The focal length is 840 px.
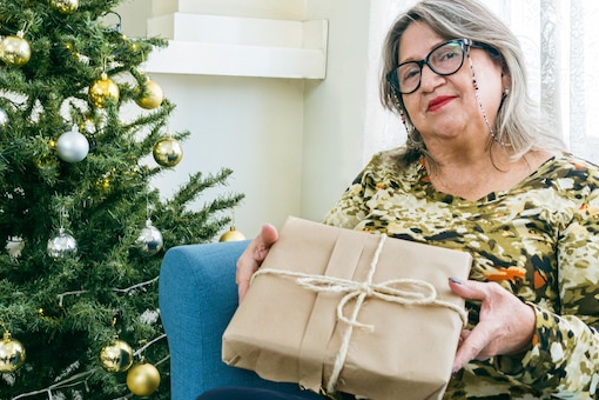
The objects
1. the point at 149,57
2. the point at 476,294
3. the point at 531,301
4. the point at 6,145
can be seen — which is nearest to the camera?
the point at 476,294

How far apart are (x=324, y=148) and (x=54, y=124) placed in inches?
50.7

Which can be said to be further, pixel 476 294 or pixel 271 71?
pixel 271 71

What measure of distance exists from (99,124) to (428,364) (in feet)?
3.37

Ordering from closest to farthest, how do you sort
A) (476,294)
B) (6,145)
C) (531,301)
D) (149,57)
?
(476,294)
(531,301)
(6,145)
(149,57)

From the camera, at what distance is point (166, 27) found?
2.82m

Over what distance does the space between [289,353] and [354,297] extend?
0.39 feet

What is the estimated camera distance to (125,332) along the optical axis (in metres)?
1.85

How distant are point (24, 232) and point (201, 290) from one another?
0.57 m

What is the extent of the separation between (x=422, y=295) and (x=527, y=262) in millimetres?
296

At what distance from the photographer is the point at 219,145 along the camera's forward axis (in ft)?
9.33

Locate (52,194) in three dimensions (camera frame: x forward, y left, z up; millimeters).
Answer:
(1787, 526, 11)

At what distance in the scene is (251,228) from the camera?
9.66 feet

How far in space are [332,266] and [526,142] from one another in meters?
0.50

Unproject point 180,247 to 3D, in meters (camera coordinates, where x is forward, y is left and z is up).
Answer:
(1.52, 0.22, -0.09)

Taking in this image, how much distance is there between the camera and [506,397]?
1.27m

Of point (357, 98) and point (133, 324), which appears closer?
point (133, 324)

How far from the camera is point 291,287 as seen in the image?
120 centimetres

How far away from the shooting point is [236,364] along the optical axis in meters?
1.18

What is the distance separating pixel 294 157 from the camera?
301 centimetres

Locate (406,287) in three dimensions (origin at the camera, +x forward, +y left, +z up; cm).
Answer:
(115, -15, -12)

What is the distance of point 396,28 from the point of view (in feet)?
5.25

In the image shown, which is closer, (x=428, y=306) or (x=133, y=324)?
(x=428, y=306)
